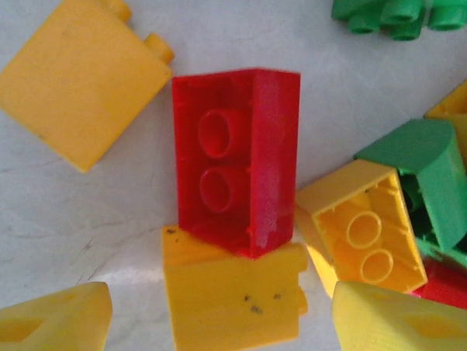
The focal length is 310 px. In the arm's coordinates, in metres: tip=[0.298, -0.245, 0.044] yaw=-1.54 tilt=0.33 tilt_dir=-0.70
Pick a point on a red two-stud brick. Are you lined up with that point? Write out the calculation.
Red two-stud brick: at (235, 158)
Spot straight below the gripper: (221, 298)
Offset right in the picture ≈ 0.003 m
Offset up in the picture ≈ 0.043 m
Picture right, in the arm's axes = (cos(yaw), sin(yaw)) = (cos(-1.54), sin(-1.54)) = (0.031, -1.000)
Picture up, in the arm's axes = (-sin(yaw), cos(yaw)) = (1.000, 0.031)
Move = offset right · picture right + offset up · picture up = 0.003 · (0.031, -1.000) + 0.043 · (1.000, 0.031) = (0.043, -0.002) m
New position = tip + move = (0.298, -0.245) + (0.043, -0.002) = (0.341, -0.247) m
Distance to move = √(0.043² + (-0.002)²) = 0.043 m
Lined up (within 0.02 m)? 0.043 ≥ 0.02, so no
